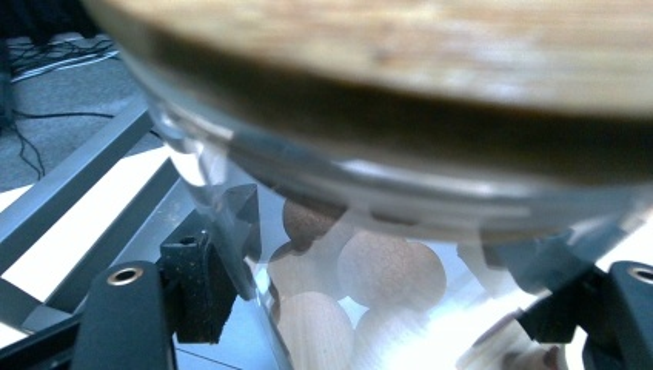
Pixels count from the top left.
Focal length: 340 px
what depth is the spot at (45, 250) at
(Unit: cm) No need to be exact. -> around 29 cm
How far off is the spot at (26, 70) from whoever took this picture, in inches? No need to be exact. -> around 46 in
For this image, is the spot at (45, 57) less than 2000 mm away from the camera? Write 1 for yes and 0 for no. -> 1
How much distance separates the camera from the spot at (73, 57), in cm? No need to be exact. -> around 120 cm
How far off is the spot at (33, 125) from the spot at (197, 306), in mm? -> around 1319 mm
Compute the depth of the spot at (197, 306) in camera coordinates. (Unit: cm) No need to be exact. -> around 7 cm
